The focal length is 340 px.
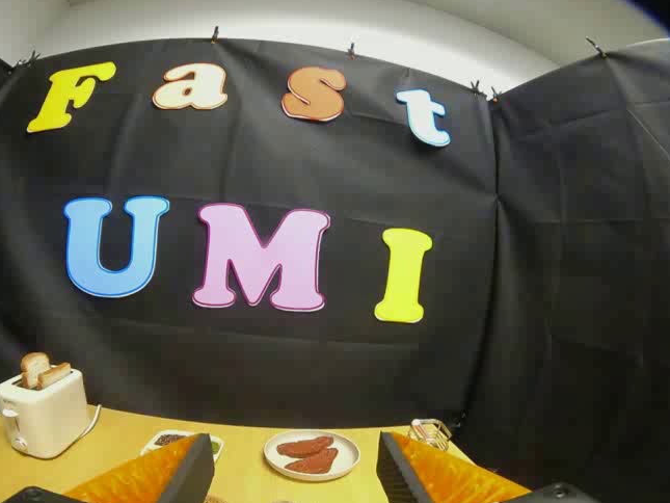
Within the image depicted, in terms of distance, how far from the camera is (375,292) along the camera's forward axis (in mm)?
928

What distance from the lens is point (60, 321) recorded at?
701 millimetres

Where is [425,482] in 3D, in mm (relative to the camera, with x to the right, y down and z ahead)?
(34, 88, 87)

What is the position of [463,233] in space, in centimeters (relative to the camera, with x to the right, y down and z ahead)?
(40.8, -7.6, 103.1)

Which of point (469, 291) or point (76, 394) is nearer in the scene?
point (76, 394)

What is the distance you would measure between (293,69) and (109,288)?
94.8 cm

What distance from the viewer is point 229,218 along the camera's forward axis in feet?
2.817

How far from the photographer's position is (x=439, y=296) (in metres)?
0.978

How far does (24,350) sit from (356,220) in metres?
1.095

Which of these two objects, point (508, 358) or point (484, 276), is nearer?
point (508, 358)

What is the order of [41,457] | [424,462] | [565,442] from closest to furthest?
[424,462]
[41,457]
[565,442]

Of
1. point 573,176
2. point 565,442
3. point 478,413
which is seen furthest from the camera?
point 478,413

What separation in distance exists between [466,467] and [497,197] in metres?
1.167

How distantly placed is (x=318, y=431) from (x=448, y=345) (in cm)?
51.4

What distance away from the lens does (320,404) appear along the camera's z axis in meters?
0.845

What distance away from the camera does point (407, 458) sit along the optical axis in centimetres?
10.7

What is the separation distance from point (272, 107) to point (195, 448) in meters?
1.023

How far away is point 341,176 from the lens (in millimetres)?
953

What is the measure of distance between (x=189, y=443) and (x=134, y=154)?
0.962 meters

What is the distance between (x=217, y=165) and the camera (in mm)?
871

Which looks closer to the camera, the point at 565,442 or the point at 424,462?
the point at 424,462

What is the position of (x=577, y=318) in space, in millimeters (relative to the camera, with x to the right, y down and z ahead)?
(677, 178, 752)

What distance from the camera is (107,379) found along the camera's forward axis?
0.711m
